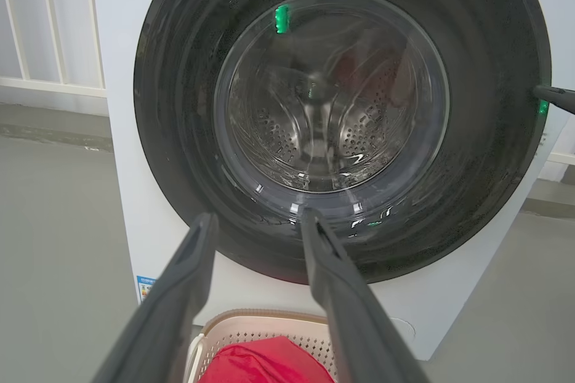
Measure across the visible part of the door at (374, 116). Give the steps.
True size ≈ 45.7 cm
Edges: (136, 116), (545, 116)
Size in pixels = 545 - 136 = 409 px
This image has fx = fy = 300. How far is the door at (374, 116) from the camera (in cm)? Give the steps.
Depth = focal length * true size / size in pixels = 300 * 45.7 / 409 = 33.5 cm
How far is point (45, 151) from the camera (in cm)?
119.5
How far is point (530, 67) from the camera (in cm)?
28.3
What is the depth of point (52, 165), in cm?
110.3
